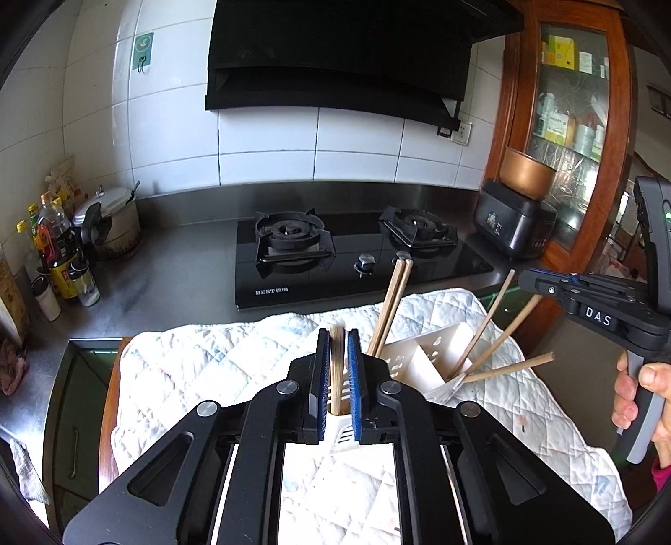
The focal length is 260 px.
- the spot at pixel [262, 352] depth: 39.7 cm.
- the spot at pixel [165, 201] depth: 72.4 cm.
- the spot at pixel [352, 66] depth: 61.0 cm.
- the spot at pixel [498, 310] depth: 76.2 cm.
